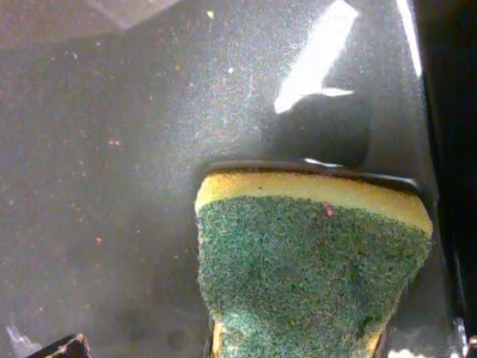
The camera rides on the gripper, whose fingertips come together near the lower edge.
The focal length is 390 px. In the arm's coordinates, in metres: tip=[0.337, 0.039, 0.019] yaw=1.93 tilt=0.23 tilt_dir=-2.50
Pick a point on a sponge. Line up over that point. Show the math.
Sponge: pixel (315, 240)
Spot straight below the gripper: (274, 355)
Gap right in the picture ~ 0.010 m
Gap up in the picture ~ 0.029 m
Picture right, in the arm's axes = (cos(yaw), sin(yaw)) = (cos(1.93), sin(1.93)) = (-0.352, 0.936)
Picture up, in the arm's axes = (-sin(yaw), cos(yaw)) = (-0.936, -0.352)
Move = gap right * picture right + gap up * picture up = 0.010 * (-0.352, 0.936) + 0.029 * (-0.936, -0.352) = (-0.031, -0.001) m
Target = tip + move = (0.337, 0.039) + (-0.031, -0.001) = (0.306, 0.038) m
Length of the move = sqrt((-0.031)**2 + (-0.001)**2) = 0.031 m
Lined up to begin with (within 0.02 m)? 0.031 >= 0.02, so no
